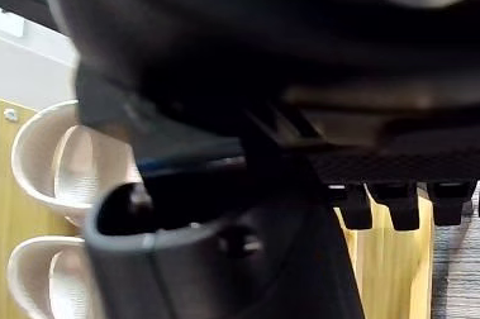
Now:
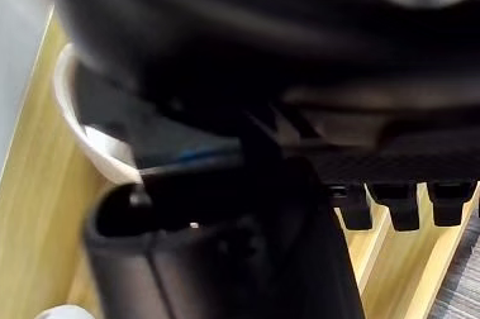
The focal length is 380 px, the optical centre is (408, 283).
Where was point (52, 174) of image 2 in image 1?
out of view
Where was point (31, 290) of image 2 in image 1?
out of view
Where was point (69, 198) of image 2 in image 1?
out of view
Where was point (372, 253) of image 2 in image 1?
out of view
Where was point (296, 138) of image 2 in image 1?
on the gripper
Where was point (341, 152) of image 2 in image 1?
on the gripper
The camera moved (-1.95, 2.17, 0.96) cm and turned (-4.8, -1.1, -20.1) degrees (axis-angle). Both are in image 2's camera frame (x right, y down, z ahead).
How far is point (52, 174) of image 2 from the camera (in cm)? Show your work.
Match in image 1: out of view, so can't triangulate
Depth: about 34.0 cm
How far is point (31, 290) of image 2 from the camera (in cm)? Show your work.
Match in image 1: out of view, so can't triangulate
Depth: about 35.9 cm
